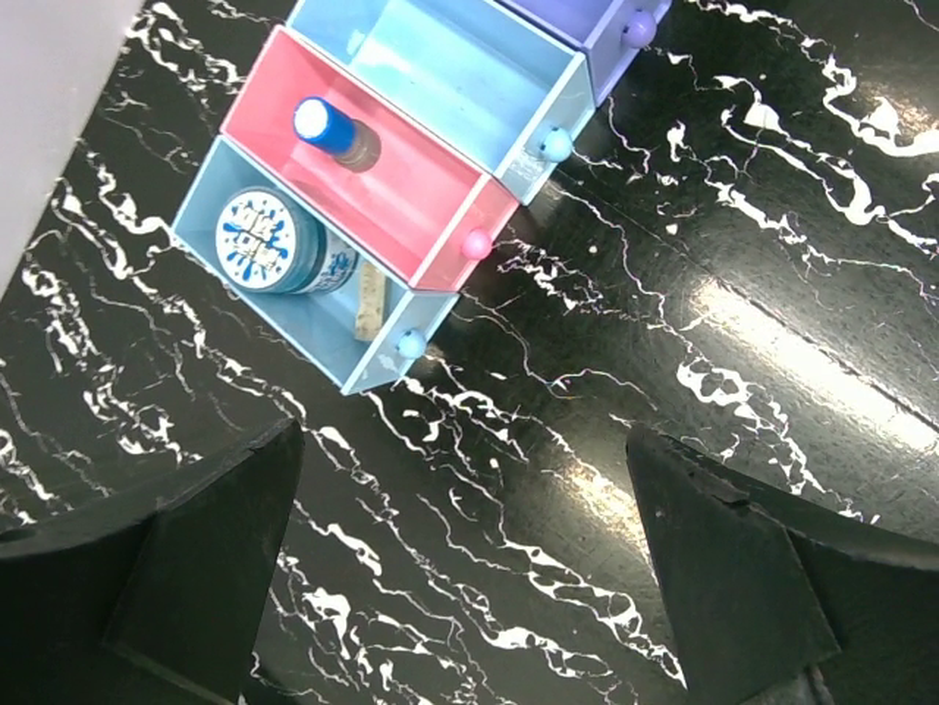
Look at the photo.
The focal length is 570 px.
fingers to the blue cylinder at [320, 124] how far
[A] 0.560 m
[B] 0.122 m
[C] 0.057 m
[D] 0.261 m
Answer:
[D]
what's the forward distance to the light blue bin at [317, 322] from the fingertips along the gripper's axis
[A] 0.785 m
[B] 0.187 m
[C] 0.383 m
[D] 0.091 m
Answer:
[B]
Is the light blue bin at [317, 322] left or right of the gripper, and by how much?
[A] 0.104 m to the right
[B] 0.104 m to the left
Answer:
[B]
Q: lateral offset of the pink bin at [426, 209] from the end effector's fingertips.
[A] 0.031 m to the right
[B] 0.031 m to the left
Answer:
[B]
